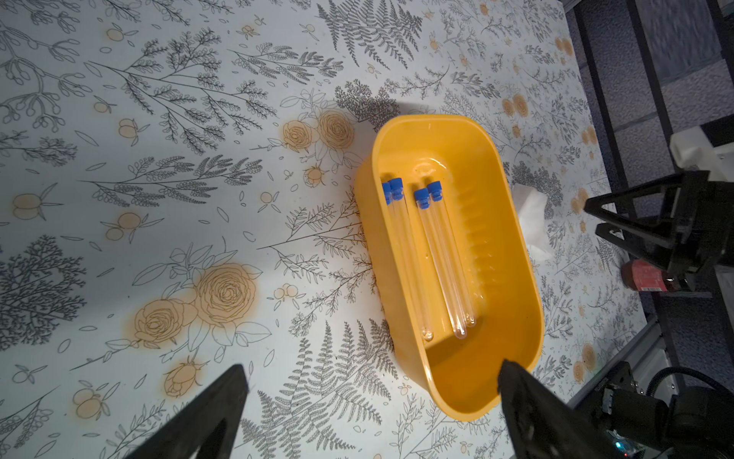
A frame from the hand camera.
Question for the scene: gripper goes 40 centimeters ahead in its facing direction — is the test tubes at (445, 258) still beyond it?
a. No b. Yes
a
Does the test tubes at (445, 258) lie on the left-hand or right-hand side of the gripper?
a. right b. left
a
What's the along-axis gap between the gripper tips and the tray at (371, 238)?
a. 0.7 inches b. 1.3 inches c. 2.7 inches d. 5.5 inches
d
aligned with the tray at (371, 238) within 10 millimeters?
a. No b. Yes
a
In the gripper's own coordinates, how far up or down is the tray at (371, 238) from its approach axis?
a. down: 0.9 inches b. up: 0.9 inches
a
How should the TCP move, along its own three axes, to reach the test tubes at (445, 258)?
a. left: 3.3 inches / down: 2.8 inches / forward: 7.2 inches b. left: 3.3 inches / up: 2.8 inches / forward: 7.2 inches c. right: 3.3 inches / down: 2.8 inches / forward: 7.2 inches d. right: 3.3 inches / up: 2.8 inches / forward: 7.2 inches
c
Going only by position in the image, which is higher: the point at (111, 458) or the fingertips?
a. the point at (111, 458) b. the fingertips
b
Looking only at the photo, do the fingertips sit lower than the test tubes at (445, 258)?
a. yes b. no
a
